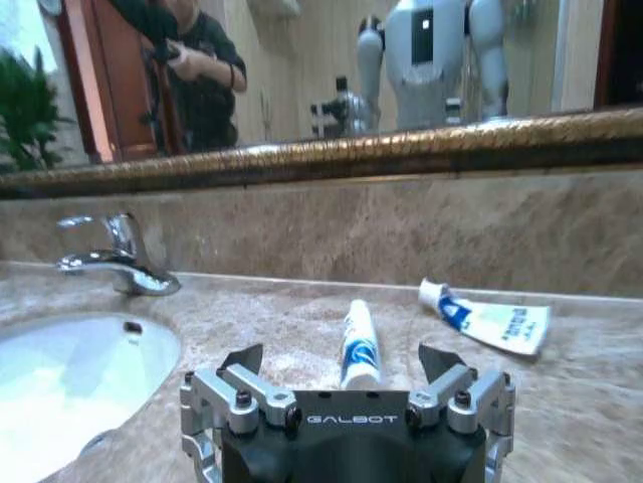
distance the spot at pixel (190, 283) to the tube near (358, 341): 416mm
